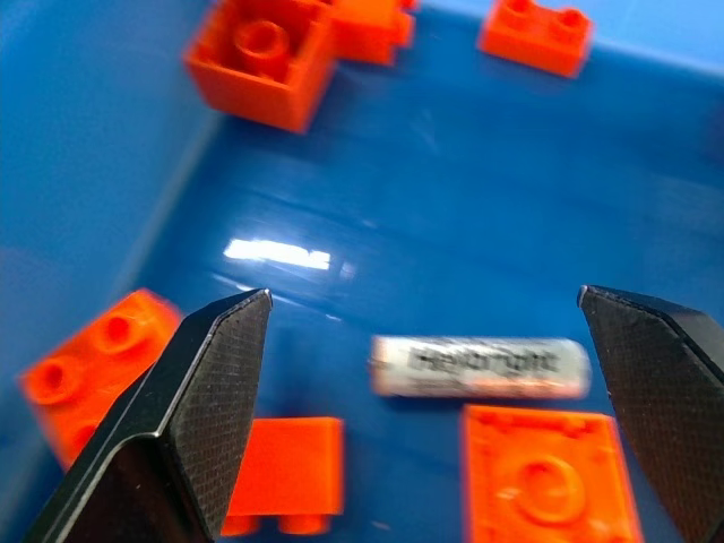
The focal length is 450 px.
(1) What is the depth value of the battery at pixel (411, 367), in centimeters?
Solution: 11.4 cm.
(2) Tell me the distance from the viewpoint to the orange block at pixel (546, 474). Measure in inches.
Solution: 3.8 in.
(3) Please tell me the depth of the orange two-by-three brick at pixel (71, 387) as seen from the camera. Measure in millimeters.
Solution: 97 mm.
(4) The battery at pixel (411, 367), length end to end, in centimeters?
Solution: 5.7 cm.
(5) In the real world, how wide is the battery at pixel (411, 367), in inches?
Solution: 0.6 in.
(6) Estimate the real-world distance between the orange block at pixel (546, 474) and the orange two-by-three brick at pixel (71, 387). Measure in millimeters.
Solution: 106 mm.
